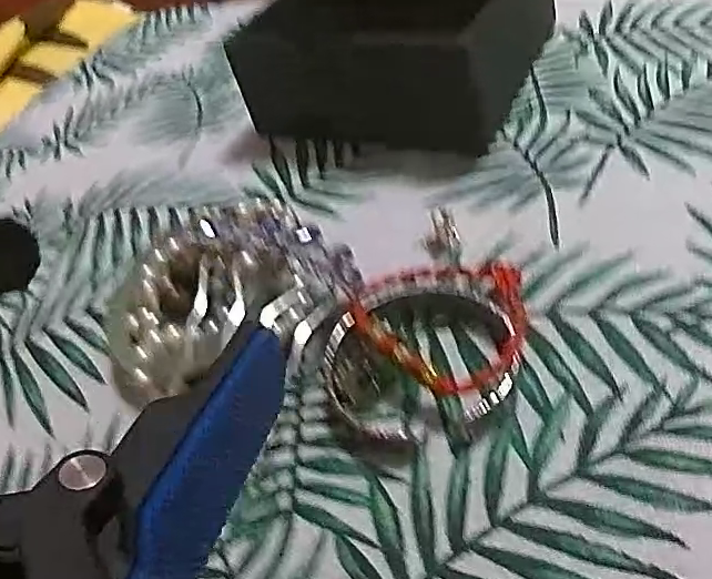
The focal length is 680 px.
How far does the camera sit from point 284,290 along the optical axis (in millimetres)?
230

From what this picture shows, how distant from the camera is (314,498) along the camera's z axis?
0.198 m

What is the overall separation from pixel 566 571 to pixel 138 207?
0.262 m

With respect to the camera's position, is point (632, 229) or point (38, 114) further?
point (38, 114)

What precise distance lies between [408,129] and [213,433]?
0.736ft

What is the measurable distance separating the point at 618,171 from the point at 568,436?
0.123 meters

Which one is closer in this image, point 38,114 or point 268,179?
point 268,179

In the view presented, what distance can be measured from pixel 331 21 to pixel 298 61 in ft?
0.320

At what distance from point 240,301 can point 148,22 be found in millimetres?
411

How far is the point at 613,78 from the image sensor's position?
0.995 ft

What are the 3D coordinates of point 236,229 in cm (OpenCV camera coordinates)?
(-4.3, -2.0, 24.5)

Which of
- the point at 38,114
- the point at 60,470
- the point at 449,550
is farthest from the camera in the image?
the point at 38,114

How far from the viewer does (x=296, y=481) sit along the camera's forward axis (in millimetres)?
203

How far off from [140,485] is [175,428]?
12 mm

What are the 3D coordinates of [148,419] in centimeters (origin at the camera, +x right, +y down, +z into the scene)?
(-3.1, 2.0, 9.6)

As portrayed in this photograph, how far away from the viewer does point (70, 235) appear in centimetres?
33.4

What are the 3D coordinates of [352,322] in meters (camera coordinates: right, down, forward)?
(-0.001, 0.011, 0.221)

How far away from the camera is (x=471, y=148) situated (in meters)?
0.288

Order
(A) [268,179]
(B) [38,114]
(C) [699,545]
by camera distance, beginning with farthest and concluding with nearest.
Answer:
1. (B) [38,114]
2. (A) [268,179]
3. (C) [699,545]

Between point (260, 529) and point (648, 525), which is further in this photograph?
point (260, 529)

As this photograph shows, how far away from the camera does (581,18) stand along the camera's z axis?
0.352 m

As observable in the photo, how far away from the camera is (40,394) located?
258 mm

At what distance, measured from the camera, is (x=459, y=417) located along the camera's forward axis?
203 mm
